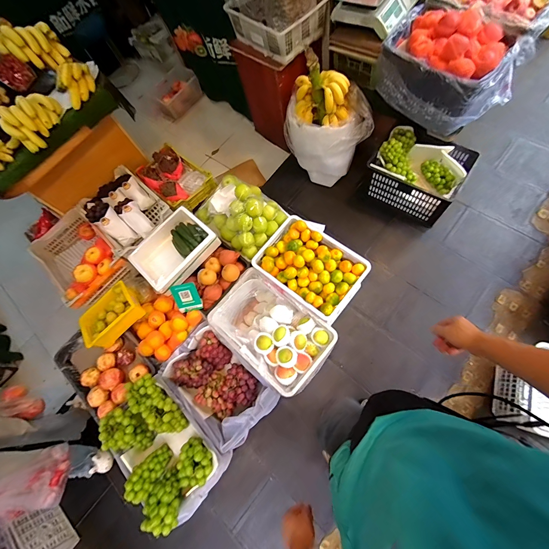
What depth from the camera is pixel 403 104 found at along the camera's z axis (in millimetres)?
1486

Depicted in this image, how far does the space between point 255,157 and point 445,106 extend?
154.7 centimetres

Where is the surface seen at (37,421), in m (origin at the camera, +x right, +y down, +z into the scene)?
(-1.167, 0.725, 1.362)

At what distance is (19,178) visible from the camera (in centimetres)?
132.2

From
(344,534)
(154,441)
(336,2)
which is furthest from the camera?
(336,2)

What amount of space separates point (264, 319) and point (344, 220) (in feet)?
3.20

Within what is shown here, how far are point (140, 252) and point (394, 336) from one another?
1415 millimetres

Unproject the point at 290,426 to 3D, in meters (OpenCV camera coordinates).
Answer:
(0.081, 0.773, 1.409)

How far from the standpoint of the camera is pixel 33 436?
1.31 meters

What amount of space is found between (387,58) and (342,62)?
1.207ft

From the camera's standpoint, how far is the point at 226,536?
1336mm

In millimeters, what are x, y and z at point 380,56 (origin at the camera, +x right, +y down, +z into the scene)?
(544, -1118, 1418)

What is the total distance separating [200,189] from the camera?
1.65 metres

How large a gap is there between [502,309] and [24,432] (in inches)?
94.19

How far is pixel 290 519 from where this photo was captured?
1.886ft

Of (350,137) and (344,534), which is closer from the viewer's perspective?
(344,534)

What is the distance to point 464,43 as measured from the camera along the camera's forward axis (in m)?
1.22

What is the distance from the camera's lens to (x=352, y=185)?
179.3 cm

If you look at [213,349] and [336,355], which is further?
[336,355]

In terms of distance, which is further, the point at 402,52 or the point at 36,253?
the point at 36,253

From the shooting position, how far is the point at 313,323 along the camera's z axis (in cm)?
129.5

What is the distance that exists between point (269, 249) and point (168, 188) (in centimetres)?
72.8

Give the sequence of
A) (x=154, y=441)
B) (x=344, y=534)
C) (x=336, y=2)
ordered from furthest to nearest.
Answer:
(x=336, y=2), (x=154, y=441), (x=344, y=534)
